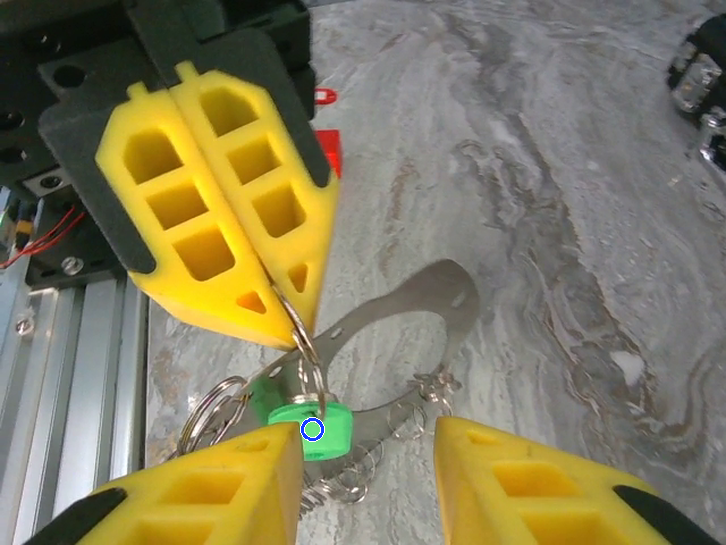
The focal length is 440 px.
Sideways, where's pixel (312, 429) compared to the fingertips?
Left: 1.4 cm.
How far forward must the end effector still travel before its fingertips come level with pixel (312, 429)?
Roughly 1.4 cm.
